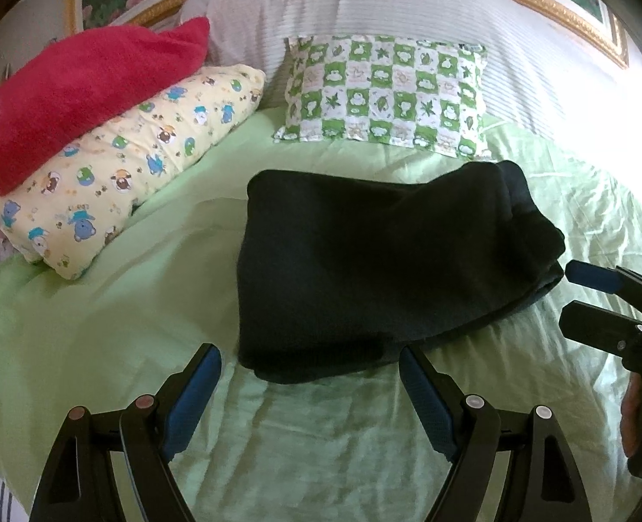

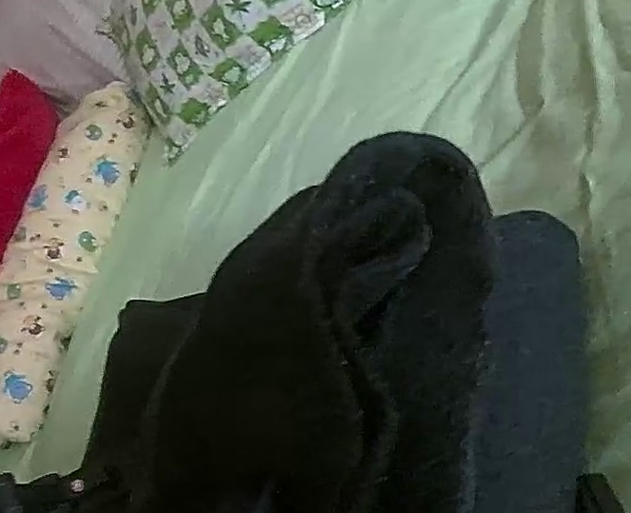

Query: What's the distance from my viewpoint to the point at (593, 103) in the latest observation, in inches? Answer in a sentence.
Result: The image puts the point at (593, 103) in the latest observation at a depth of 7.0 in.
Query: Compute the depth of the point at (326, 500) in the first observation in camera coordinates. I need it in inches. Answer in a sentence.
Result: The range from the camera to the point at (326, 500) in the first observation is 3.7 in.
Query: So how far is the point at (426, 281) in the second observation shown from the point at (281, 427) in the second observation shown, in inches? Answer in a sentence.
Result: A string stretched from the point at (426, 281) in the second observation shown to the point at (281, 427) in the second observation shown would measure 1.7 in.
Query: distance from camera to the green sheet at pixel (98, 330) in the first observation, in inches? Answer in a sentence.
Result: The green sheet at pixel (98, 330) in the first observation has a depth from the camera of 6.3 in.
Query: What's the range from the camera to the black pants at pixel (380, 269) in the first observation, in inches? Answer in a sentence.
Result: The depth of the black pants at pixel (380, 269) in the first observation is 5.5 in.
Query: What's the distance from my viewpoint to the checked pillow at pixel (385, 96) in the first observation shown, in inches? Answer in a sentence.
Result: The z-distance from the camera to the checked pillow at pixel (385, 96) in the first observation shown is 13.1 in.
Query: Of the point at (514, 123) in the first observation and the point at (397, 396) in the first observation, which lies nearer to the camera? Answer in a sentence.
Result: Comparing the point at (514, 123) in the first observation with the point at (397, 396) in the first observation, the nearer to the camera is the point at (397, 396) in the first observation.
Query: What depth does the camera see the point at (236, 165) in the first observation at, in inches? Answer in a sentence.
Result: The distance between the lens and the point at (236, 165) in the first observation is 13.5 in.
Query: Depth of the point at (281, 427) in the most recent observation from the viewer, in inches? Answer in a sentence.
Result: The point at (281, 427) in the most recent observation lies at roughly 4.6 in from the camera.
